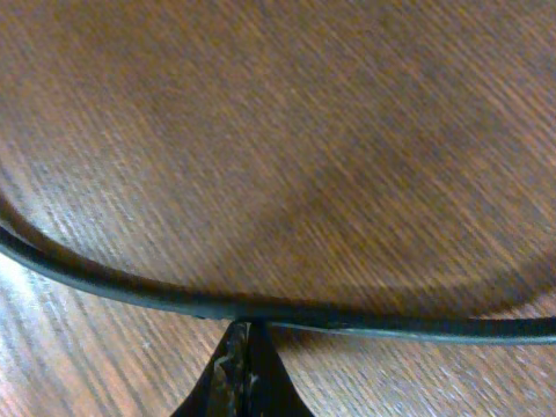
<question>how far pixel (469, 269) from pixel (147, 127)
Measure in meters. Return JSON.</question>
<answer>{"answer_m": 0.09}</answer>
<question>Determine whether pixel (150, 102) is located at a distance greater than 0.2 m from the camera. Return JSON.</question>
<answer>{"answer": false}</answer>
<question>How far off is pixel (451, 271) from whoever took this picture in meters? Return JSON.</question>
<answer>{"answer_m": 0.10}</answer>
